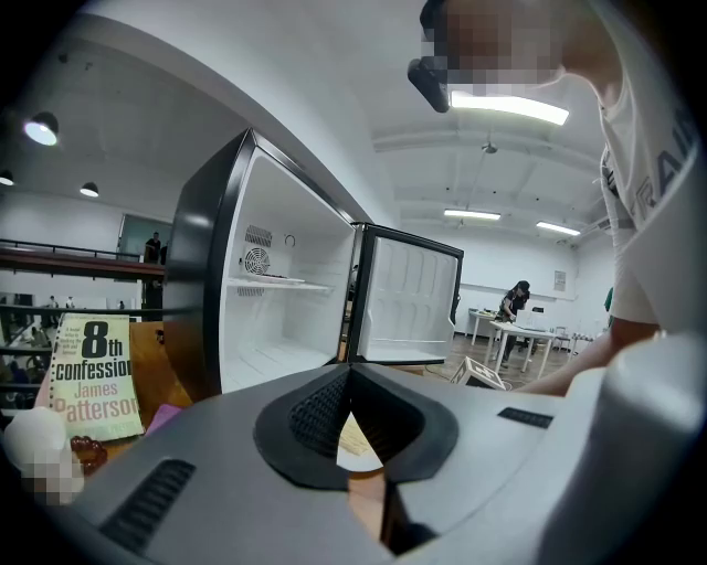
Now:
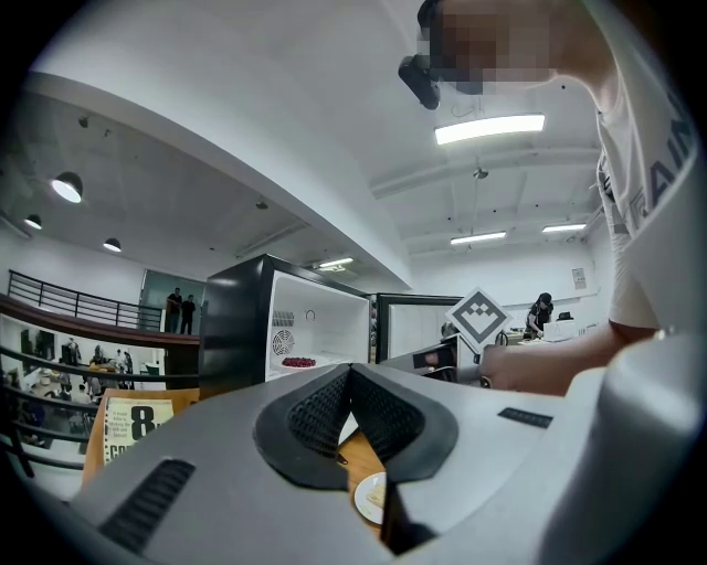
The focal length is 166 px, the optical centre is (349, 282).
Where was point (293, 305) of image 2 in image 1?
[272, 223]
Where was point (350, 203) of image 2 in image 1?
[348, 150]
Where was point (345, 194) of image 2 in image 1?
[344, 140]
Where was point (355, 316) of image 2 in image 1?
[338, 245]
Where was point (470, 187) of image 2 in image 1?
[475, 160]
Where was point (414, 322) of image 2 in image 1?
[399, 262]
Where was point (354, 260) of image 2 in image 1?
hidden
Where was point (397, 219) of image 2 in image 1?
[394, 178]
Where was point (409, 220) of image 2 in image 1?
[406, 181]
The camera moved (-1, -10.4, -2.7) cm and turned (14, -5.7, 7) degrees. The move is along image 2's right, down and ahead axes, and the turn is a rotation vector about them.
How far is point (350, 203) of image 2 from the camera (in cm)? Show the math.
Match in image 1: (348, 150)
Lens distortion: too large to triangulate
Depth by eye ~ 223.2 cm
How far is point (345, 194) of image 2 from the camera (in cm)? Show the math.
Match in image 1: (344, 140)
Lens distortion: too large to triangulate
Depth by eye ~ 211.5 cm
